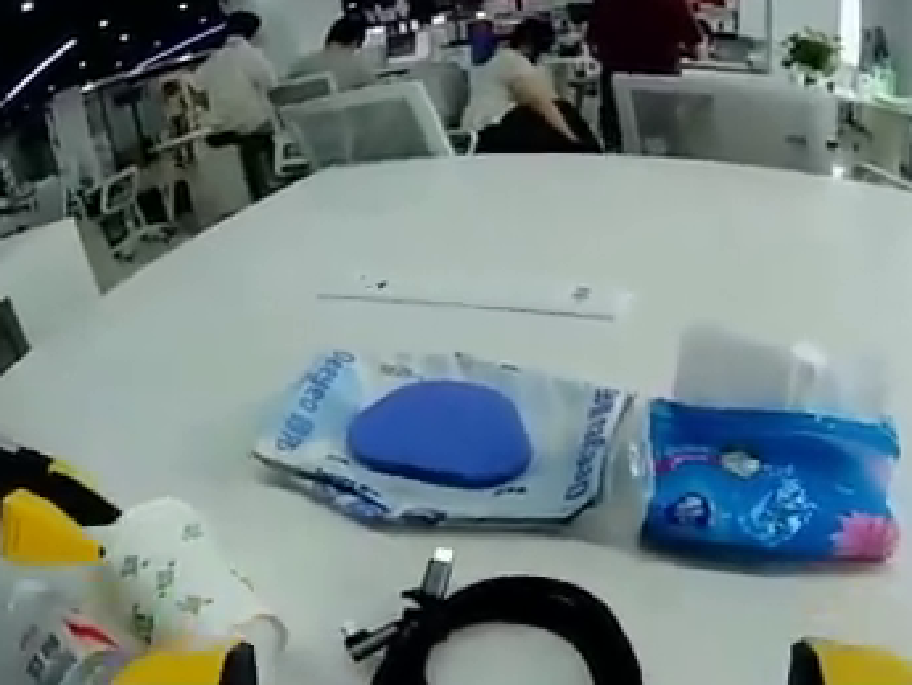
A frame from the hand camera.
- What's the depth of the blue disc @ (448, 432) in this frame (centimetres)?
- I'd say 33.2 centimetres.
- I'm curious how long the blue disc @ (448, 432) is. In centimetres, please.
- That's around 11.0 centimetres.
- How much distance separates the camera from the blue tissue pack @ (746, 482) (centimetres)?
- About 25.8 centimetres.
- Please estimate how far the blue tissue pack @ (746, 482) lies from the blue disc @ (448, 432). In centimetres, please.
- The distance is about 17.2 centimetres.
